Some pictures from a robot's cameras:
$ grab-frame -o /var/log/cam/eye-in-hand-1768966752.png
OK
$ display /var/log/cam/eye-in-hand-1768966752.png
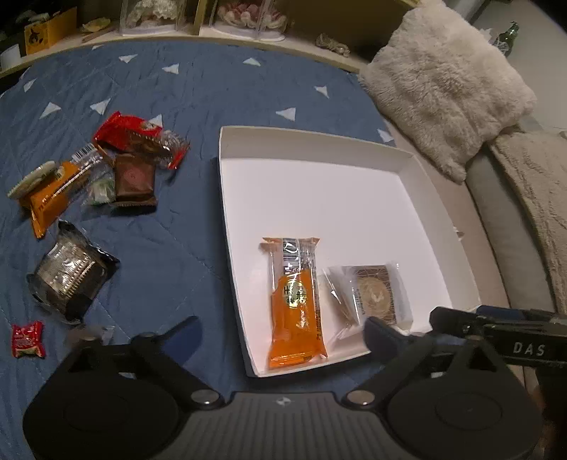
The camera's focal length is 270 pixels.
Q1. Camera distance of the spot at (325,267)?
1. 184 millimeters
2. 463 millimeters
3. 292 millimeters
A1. 3

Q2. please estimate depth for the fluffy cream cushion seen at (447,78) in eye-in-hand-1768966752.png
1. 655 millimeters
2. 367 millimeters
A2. 2

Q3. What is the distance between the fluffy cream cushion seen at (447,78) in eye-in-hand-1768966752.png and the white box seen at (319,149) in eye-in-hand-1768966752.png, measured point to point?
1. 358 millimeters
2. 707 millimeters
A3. 1

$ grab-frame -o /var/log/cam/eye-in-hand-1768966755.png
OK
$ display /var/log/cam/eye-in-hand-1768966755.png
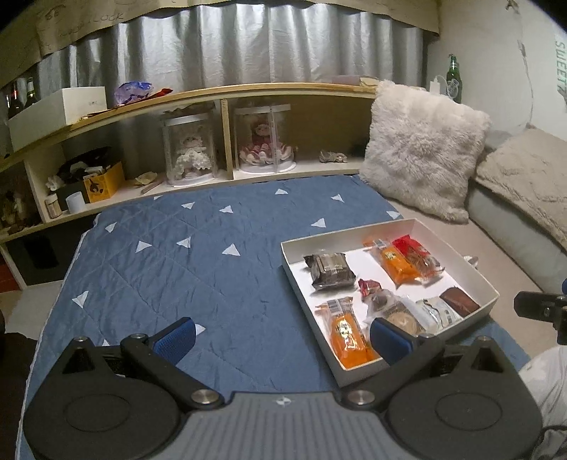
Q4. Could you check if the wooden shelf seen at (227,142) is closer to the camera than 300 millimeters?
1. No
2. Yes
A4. 1

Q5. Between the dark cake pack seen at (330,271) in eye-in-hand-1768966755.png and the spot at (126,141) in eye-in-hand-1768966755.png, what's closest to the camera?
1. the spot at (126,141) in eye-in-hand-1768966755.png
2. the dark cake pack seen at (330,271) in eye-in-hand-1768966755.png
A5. 2

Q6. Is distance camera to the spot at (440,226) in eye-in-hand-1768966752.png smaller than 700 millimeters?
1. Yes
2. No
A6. 1

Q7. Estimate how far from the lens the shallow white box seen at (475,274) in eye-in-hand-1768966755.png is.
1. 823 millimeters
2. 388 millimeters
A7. 2

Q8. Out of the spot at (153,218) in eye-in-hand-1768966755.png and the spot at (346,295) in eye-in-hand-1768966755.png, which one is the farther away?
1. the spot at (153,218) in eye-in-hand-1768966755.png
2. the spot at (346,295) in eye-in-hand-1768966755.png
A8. 1

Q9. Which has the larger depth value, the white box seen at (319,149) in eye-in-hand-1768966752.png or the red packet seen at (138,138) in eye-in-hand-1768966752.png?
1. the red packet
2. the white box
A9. 2

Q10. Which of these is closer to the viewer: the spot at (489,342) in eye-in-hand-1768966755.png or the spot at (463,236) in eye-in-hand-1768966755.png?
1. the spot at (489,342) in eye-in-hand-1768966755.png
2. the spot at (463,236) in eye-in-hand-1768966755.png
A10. 1

